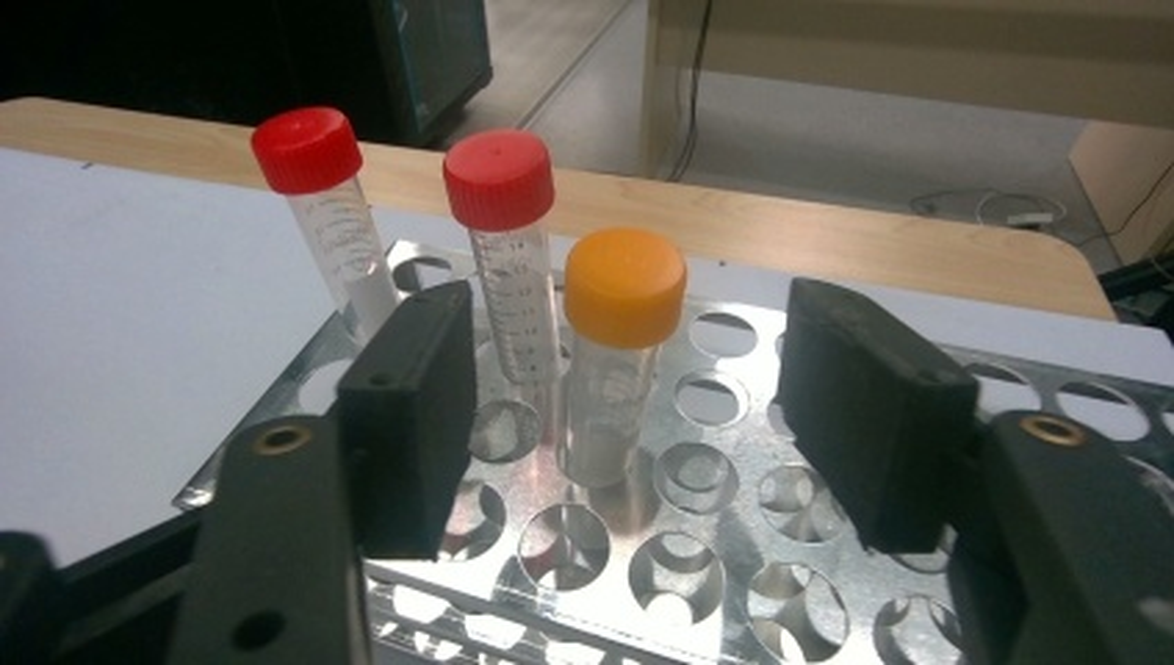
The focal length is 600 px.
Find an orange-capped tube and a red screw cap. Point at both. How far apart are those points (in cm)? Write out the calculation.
Orange-capped tube: at (624, 264), depth ≈ 10.1 cm
Red screw cap: at (303, 142), depth ≈ 12.4 cm
Offset across the image ≈ 7.0 cm
Depth offset = 12.4 - 10.1 = 2.3 cm
Total distance = sqrt(offset across the image^2 + depth offset^2) = sqrt(7.0^2 + 2.3^2) = 7.4 cm
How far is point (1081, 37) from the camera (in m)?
1.110
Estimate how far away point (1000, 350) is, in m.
0.270
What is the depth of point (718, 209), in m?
0.378
